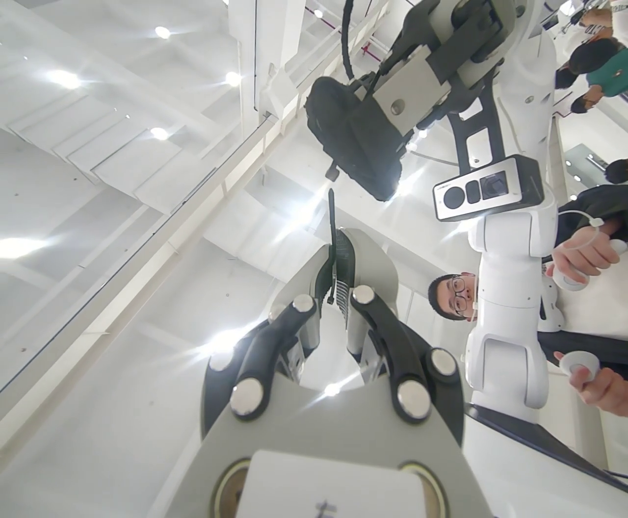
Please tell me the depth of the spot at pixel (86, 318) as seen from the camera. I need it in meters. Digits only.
2.949

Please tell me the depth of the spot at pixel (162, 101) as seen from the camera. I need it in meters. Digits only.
3.880

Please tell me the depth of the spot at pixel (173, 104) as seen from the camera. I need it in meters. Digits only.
3.967

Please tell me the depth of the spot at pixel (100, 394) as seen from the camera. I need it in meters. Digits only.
3.393

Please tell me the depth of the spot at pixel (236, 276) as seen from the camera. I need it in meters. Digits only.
4.672

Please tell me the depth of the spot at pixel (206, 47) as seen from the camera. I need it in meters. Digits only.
4.297

